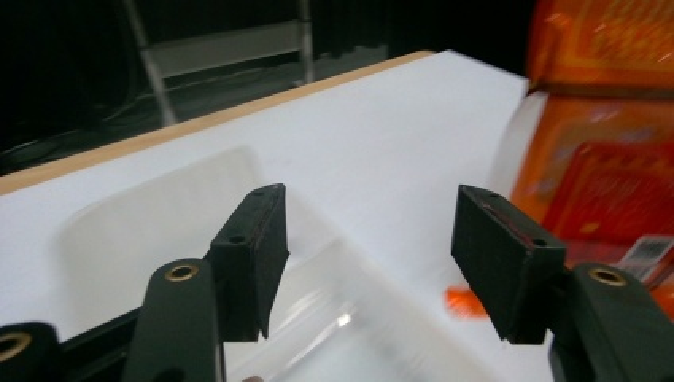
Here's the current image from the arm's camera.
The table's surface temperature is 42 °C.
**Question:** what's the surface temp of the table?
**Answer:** 42 °C

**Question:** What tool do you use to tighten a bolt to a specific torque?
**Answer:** A torque wrench

**Question:** Of the point @ (159, 231) and the point @ (604, 159), which one is farther from the camera?
**Answer:** point @ (159, 231)

**Question:** What's the depth of point (64, 74) in this frame, in metres? Round it. Number only.
**Answer:** 1.28

**Question:** Say the depth of point (210, 274). Answer in metres. Round it. Number only.
**Answer:** 0.07

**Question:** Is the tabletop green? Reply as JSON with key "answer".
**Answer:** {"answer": "no"}

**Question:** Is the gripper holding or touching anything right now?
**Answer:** No, the jaws are open with nothing between them.

**Question:** distance camera point (387, 328)
Answer in metres. Round it. Number only.
**Answer:** 0.23

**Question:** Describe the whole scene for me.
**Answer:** Two black gripper jaws are spread open over a white table with a wooden edge. A white, tray-like container is on the table at the left, and shiny orange and red packaging with a barcode is on the right. The background is dark, with some metal framing visible.

